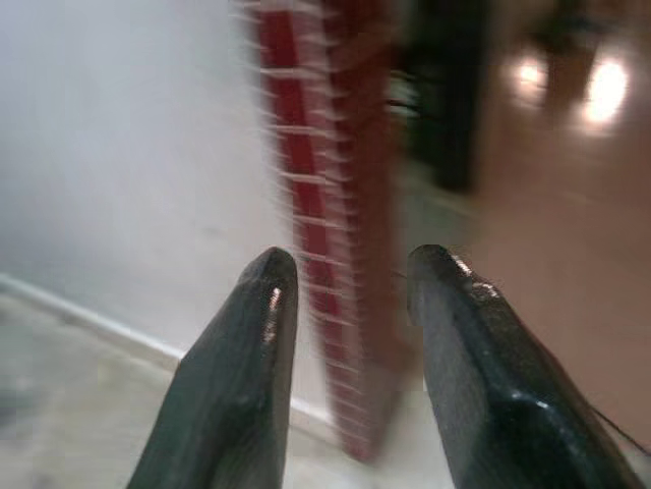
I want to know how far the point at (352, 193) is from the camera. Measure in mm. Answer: about 410 millimeters
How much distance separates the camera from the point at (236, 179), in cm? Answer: about 51.6 centimeters
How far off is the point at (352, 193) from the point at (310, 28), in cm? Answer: about 15.4 centimeters
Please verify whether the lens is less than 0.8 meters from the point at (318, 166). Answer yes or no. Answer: yes
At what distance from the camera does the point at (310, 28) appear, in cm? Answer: about 32.0 centimeters
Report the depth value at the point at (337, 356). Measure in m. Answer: about 0.593 meters
